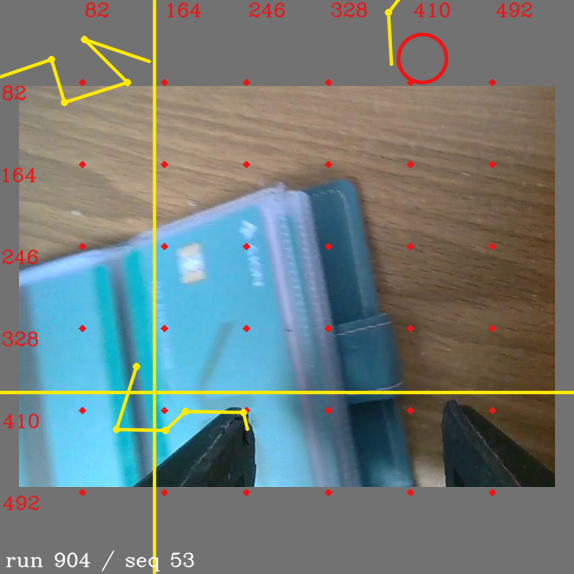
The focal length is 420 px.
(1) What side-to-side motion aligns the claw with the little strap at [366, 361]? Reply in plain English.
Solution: Roughly 0.5 centimetres to the right for the little strap at [366, 361].
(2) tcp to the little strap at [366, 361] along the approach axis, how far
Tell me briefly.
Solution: Roughly 2.2 centimetres ahead of the tips.
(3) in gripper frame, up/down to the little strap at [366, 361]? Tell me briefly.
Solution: Looks like 0.3 centimetres up.
